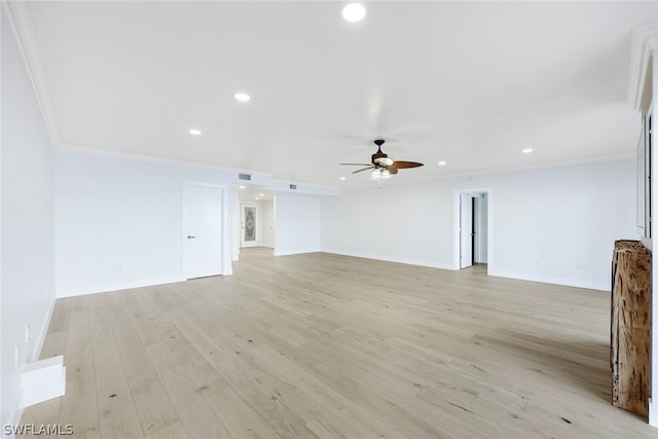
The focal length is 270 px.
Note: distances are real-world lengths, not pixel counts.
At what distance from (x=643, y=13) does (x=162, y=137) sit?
4836 mm

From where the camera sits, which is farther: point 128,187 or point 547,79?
point 128,187

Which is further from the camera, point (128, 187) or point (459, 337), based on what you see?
point (128, 187)

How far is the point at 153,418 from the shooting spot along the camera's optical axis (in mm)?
1735

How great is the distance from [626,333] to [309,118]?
3.29 m

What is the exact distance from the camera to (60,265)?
4.33 metres

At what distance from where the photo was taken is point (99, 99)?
2703 millimetres

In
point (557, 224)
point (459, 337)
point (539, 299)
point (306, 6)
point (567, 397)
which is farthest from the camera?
point (557, 224)

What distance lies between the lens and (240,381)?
2137 mm

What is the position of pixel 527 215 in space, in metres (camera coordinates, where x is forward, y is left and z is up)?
(5.81, -4.28, 0.09)

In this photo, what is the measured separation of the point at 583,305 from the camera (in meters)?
4.06

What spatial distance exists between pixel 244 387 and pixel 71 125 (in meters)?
3.89

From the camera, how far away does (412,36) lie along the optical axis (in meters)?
1.76

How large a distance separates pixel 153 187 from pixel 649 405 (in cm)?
666

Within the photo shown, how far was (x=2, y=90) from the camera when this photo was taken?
4.85ft

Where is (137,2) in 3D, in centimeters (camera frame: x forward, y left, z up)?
(151, 107, 121)

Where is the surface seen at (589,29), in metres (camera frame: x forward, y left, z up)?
(1.71, -1.64, 1.20)

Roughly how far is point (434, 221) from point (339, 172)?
2.95m

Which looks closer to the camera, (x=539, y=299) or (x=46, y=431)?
(x=46, y=431)

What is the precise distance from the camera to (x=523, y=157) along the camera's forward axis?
504cm

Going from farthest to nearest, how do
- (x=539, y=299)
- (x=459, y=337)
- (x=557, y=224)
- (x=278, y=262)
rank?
(x=278, y=262), (x=557, y=224), (x=539, y=299), (x=459, y=337)

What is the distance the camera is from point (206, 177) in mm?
5844

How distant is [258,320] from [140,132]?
300 cm
